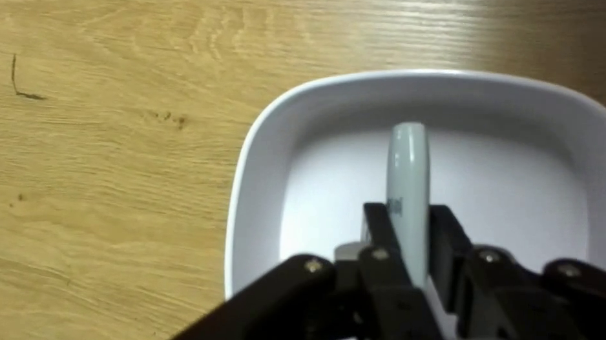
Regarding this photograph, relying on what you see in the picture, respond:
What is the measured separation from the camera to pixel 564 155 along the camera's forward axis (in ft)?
0.770

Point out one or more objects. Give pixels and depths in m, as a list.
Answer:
- round-cornered dish (508, 185): 0.243 m
- marker (408, 159): 0.167 m

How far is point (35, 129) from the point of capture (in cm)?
32.9

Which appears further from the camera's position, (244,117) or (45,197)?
(45,197)

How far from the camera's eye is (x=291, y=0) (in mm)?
278

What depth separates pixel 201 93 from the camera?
0.966 ft

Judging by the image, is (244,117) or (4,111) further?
(4,111)

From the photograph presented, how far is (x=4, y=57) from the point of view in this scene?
0.335 metres

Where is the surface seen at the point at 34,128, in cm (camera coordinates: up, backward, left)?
(2.8, -32.9, 18.4)

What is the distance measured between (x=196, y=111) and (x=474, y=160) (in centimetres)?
16.6

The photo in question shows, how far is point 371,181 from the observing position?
0.263 metres

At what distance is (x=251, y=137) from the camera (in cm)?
21.6

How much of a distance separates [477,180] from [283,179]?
0.343 feet

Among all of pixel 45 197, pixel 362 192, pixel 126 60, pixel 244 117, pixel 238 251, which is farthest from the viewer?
pixel 45 197

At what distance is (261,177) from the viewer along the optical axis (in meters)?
0.241

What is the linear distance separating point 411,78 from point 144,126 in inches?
7.02

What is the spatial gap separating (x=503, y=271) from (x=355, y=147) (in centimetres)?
15.2

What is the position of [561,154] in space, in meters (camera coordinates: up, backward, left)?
(0.008, -0.236, -0.129)
